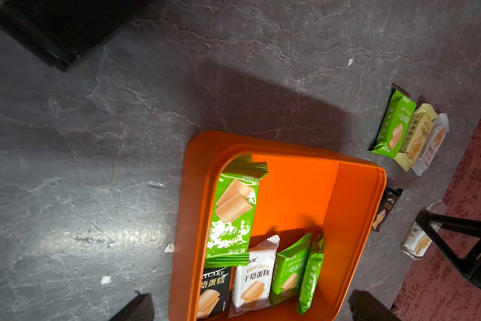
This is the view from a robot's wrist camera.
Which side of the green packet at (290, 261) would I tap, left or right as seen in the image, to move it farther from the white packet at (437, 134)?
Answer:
right
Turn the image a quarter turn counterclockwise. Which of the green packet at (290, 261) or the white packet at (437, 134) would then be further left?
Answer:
the white packet
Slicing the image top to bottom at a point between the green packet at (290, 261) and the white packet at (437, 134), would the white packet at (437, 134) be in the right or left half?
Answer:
right
